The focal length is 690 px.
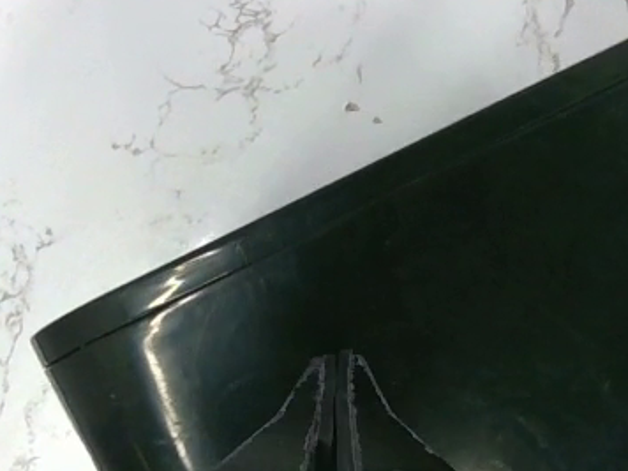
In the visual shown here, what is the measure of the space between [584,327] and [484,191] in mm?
40

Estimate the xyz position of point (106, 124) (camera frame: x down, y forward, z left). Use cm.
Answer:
(-5.2, 33.8, 9.8)

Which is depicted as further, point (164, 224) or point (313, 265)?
point (164, 224)

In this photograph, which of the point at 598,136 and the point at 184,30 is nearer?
the point at 598,136

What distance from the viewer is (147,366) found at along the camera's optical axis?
157 mm

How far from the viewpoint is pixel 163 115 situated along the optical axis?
33.9 centimetres

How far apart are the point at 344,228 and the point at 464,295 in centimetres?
3.2

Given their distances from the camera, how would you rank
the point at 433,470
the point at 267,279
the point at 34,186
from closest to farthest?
the point at 433,470 < the point at 267,279 < the point at 34,186

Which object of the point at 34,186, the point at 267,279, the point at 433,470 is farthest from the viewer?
the point at 34,186

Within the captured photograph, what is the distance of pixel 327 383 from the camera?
0.413 feet

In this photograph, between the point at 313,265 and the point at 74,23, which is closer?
the point at 313,265

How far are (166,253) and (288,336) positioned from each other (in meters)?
0.189

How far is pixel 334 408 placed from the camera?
4.42 inches

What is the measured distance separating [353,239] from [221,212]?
0.186m

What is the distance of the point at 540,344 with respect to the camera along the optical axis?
16.0 cm

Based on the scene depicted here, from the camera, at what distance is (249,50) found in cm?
34.2

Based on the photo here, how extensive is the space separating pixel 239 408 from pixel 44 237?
21.3 centimetres

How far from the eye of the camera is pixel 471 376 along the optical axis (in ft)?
0.522

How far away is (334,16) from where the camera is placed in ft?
1.130

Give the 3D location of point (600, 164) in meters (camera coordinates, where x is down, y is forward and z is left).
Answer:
(-0.017, 0.162, -0.068)

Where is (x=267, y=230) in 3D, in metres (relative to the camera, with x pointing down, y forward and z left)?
(-0.001, 0.160, 0.011)

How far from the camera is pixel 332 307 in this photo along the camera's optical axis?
0.522 ft

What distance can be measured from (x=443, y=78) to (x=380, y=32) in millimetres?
38
